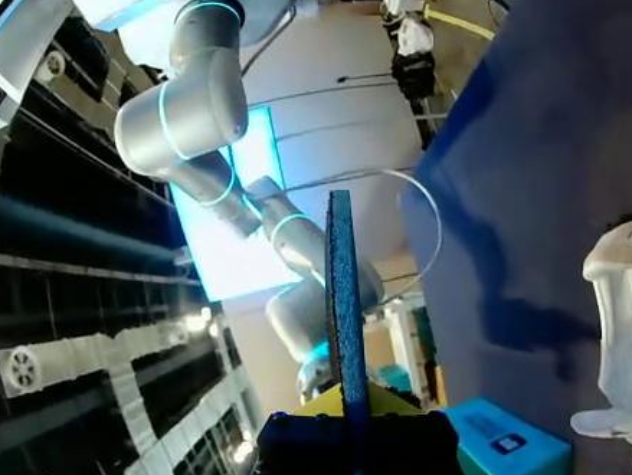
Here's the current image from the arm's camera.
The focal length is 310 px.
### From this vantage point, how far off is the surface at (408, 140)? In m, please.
It's roughly 2.25 m from the lens.

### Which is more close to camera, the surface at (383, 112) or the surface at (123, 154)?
That would be the surface at (123, 154).

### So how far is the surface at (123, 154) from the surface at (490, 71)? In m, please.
Somewhere around 0.55 m.

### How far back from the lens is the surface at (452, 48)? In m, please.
1.57 m, roughly.

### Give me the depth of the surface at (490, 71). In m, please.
The surface at (490, 71) sits about 0.37 m away.

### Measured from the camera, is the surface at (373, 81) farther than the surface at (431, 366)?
yep

